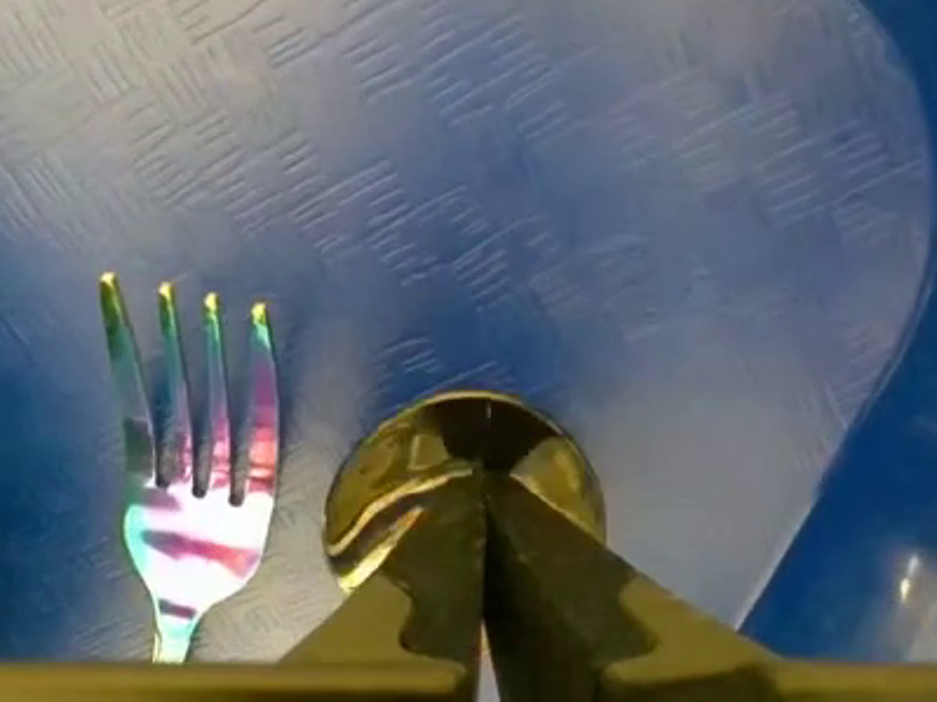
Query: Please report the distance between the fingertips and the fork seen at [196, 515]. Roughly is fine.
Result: 2 in
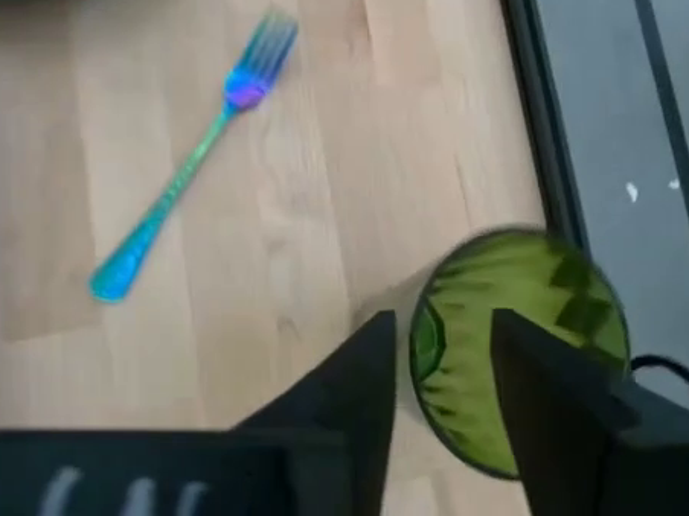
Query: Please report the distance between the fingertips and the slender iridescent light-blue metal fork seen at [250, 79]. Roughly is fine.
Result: 10 in
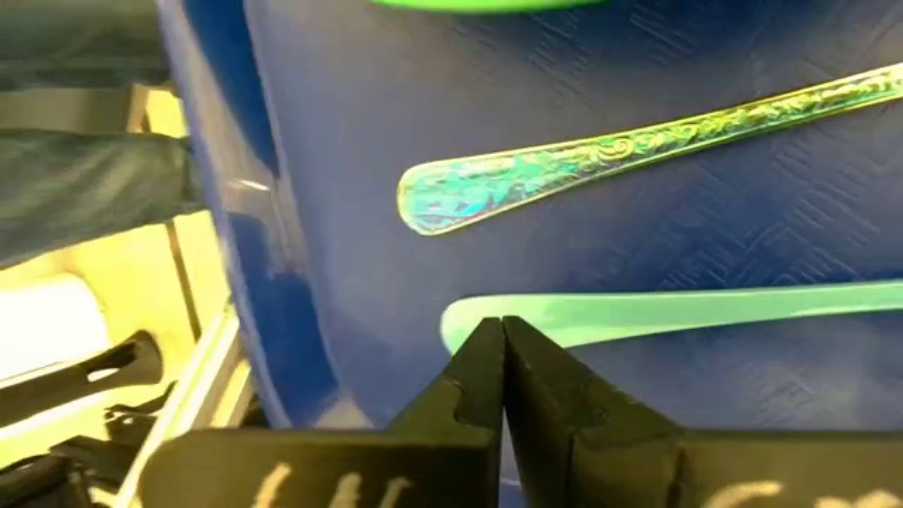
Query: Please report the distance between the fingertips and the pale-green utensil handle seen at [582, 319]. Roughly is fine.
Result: 1 in
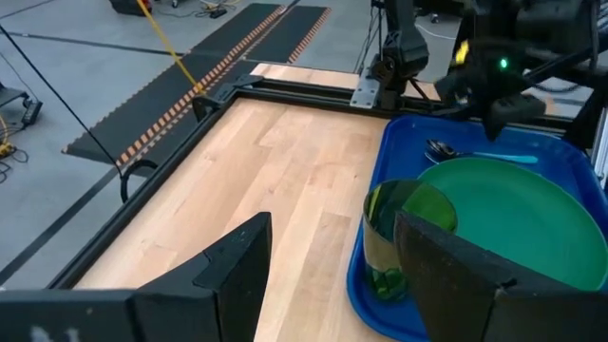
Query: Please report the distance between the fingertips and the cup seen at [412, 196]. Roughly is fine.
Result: 10 in
